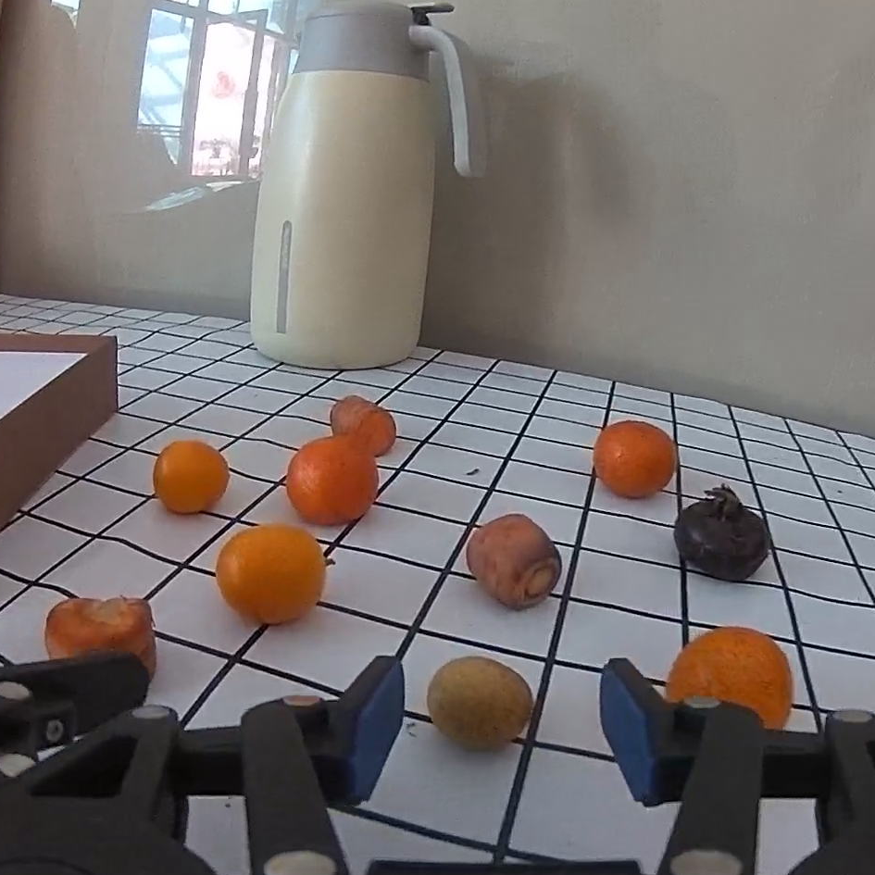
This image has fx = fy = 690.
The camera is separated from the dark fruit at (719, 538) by 28.8 centimetres.
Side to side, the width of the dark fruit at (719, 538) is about 4.1 centimetres.
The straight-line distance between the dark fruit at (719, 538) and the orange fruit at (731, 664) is 11.0 centimetres.
